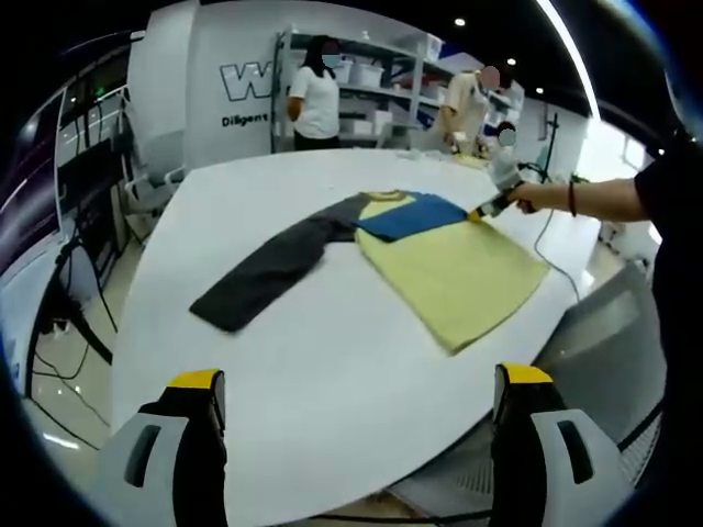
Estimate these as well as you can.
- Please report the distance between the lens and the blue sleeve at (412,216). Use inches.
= 19.5
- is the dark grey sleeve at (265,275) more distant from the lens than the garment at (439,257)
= No
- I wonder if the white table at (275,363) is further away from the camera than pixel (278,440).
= Yes
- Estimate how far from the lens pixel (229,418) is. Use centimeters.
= 15.3
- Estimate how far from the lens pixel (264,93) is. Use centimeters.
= 192.4
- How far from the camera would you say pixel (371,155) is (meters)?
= 1.077
